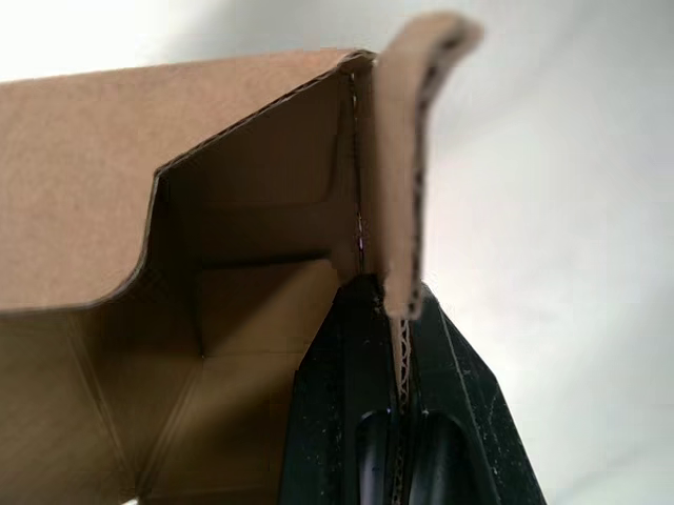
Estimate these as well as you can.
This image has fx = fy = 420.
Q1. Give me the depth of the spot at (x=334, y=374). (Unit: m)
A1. Roughly 0.065 meters from the viewpoint.

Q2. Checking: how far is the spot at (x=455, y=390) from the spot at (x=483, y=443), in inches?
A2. Roughly 0.3 inches in a straight line.

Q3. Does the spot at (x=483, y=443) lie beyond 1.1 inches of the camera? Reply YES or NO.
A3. YES

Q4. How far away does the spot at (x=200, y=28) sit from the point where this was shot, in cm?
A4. Depth: 17.7 centimeters.

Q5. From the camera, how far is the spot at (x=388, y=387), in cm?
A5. Around 6.2 centimeters.

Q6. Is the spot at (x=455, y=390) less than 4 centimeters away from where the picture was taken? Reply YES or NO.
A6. NO

